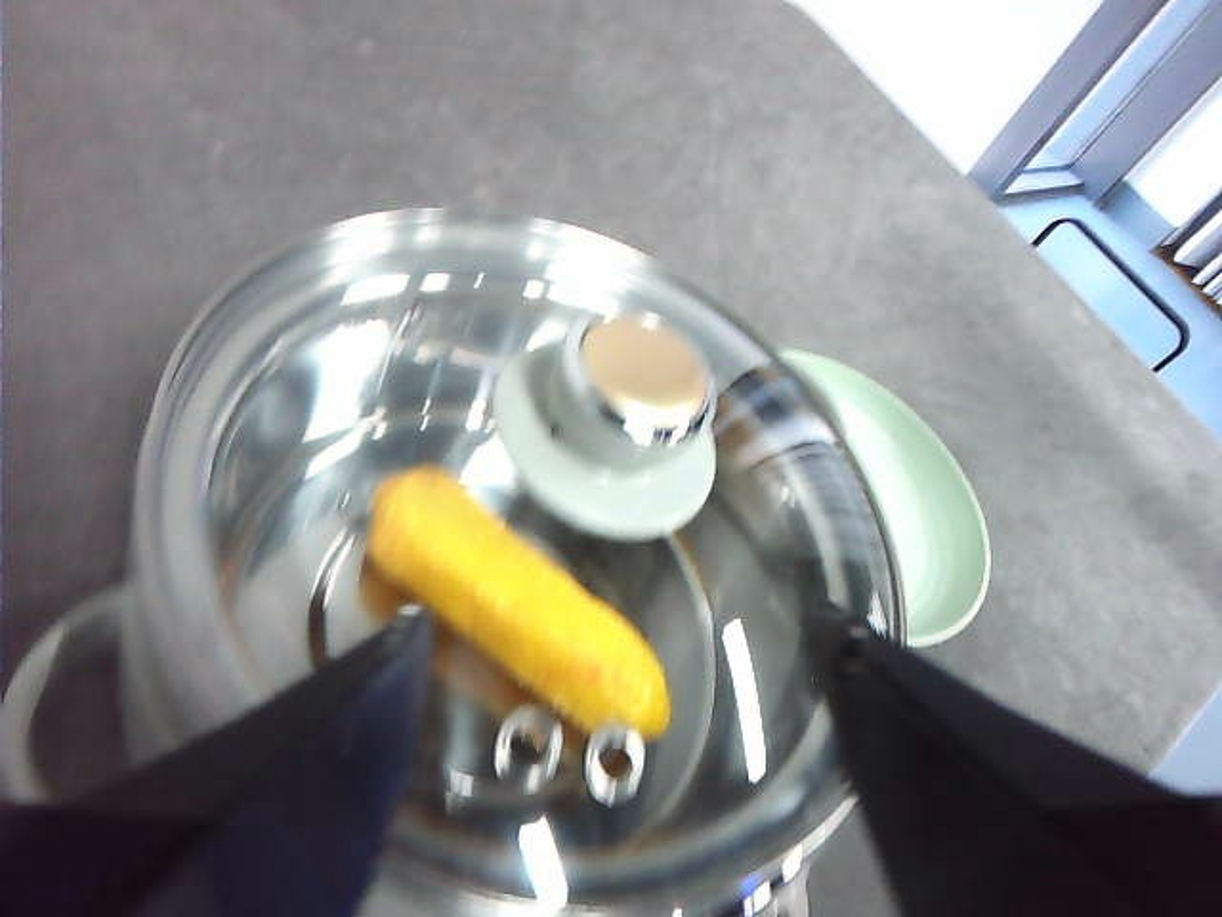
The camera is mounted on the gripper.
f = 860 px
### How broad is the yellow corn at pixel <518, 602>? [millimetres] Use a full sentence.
To grasp the yellow corn at pixel <518, 602>, the gripper must open about 39 millimetres.

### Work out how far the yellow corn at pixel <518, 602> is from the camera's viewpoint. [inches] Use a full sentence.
The yellow corn at pixel <518, 602> appears at a camera distance of 11.2 inches.

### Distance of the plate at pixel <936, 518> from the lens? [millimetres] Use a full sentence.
The plate at pixel <936, 518> lies at roughly 549 millimetres from the camera.

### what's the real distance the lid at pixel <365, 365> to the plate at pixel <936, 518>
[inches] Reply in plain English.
Straight-line distance, the lid at pixel <365, 365> to the plate at pixel <936, 518>: 15.1 inches.

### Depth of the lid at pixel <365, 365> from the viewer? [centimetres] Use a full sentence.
Seen from the camera, the lid at pixel <365, 365> lies at a depth of 30.7 centimetres.

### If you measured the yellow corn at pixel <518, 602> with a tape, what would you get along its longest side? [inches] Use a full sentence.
The longest visible dimension of the yellow corn at pixel <518, 602> is 5.0 inches.

